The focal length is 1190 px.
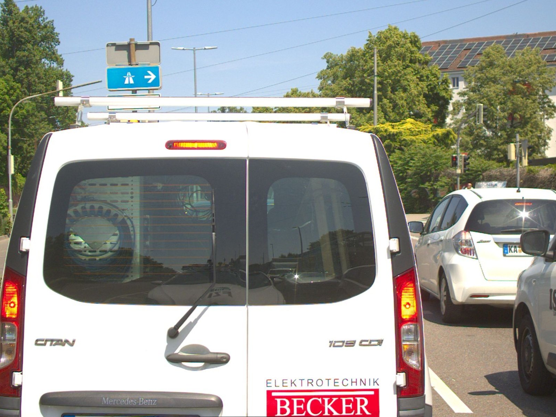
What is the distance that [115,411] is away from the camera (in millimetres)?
4384

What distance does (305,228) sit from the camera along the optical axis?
5.12 metres

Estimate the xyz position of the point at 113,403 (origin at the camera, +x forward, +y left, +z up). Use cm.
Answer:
(441, 61, -72)

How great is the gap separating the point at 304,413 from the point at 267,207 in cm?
77

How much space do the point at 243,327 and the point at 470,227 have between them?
29.5 ft

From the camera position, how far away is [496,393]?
8.91 metres

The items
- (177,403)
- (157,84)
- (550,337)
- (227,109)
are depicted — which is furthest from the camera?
(157,84)

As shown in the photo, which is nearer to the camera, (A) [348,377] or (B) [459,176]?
(A) [348,377]

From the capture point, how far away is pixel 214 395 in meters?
4.35

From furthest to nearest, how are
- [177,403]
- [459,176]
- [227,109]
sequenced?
[459,176] → [227,109] → [177,403]

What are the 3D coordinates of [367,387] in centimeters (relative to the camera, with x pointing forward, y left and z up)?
(446, -33, -67)

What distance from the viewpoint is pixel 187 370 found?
4.32 metres

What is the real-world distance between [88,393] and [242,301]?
66 cm

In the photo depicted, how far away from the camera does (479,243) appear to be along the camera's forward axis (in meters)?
12.8

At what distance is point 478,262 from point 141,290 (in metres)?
8.62

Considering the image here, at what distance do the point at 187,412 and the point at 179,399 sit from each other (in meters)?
0.06

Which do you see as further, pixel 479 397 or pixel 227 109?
pixel 479 397

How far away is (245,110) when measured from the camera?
4.68 metres

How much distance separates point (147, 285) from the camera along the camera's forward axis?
4.48 m

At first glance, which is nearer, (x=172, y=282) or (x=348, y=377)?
(x=348, y=377)

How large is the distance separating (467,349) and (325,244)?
274 inches

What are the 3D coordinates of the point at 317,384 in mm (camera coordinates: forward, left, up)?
(4391, -146, -642)

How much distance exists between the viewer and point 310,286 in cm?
538
